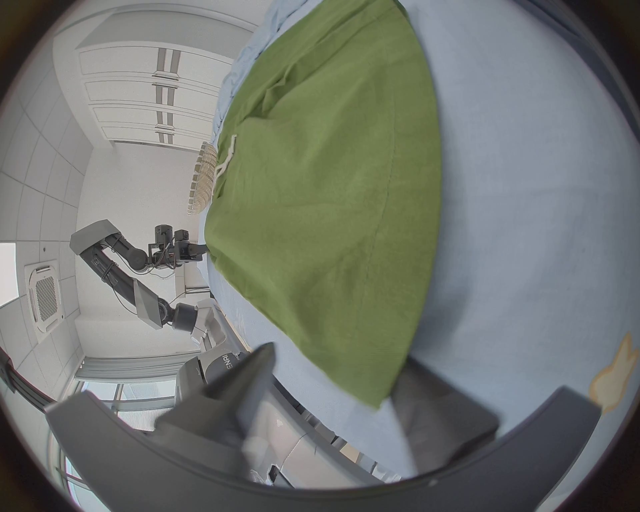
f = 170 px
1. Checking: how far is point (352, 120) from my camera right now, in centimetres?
I'd estimate 9.0 centimetres.
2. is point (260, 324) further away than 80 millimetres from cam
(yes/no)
Yes.
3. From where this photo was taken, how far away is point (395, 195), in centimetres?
Around 6.7 centimetres.
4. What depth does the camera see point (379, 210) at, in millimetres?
That's 71 millimetres.
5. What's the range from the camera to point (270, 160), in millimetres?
I'd estimate 155 millimetres.
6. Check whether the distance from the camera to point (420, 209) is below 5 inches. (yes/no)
Yes.
